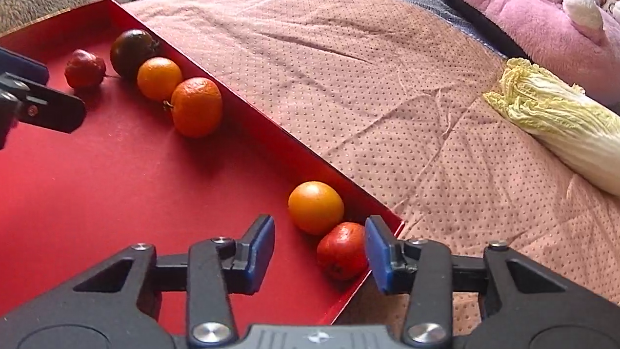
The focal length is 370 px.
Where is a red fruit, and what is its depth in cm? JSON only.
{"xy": [340, 250], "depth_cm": 18.8}
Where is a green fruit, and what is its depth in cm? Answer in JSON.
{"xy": [134, 47], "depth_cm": 25.0}
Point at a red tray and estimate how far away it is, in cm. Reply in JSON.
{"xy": [23, 216], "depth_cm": 16.3}
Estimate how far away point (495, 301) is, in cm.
6.7
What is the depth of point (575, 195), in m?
0.283
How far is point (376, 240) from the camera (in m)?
0.113
